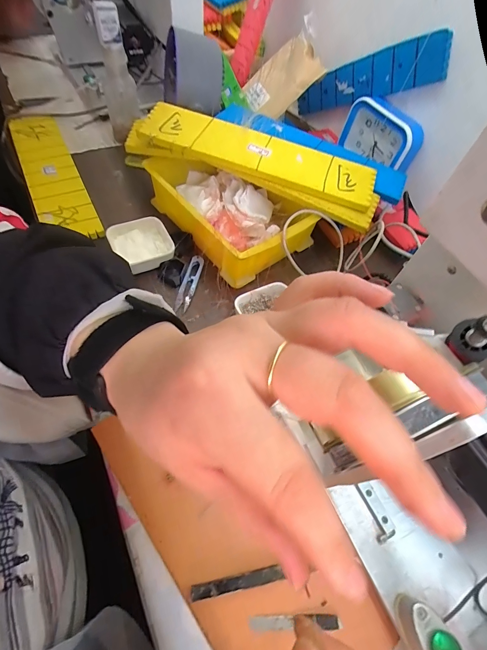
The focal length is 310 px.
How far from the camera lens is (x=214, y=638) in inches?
10.32

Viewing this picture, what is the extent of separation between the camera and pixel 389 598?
27.5 centimetres

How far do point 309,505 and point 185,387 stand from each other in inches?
2.05

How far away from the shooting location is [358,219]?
453mm

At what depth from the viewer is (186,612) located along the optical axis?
0.893 ft

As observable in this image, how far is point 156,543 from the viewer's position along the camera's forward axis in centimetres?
29.3

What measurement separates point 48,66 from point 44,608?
40.69 inches

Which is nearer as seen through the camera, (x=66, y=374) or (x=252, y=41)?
(x=66, y=374)

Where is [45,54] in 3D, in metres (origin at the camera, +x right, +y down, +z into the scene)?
(-0.468, -0.639, 0.745)

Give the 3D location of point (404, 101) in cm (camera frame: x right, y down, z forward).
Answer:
(26.6, -36.8, 51.9)

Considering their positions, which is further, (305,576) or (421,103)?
(421,103)

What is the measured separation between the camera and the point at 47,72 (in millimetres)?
769

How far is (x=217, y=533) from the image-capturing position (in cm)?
30.1

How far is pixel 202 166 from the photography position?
0.52 m

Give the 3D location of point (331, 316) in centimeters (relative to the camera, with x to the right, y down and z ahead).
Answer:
(3.1, -0.3, 10.9)

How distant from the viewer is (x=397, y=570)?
287 mm

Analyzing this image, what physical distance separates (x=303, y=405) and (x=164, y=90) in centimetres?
82.9

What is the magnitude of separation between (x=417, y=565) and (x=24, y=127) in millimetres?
882

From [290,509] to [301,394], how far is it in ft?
0.11

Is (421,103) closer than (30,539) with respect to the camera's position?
No

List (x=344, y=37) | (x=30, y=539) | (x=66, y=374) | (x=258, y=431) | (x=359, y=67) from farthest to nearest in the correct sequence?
(x=344, y=37)
(x=359, y=67)
(x=30, y=539)
(x=66, y=374)
(x=258, y=431)

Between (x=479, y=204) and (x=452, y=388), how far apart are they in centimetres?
19.8

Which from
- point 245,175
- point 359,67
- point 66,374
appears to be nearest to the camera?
point 66,374
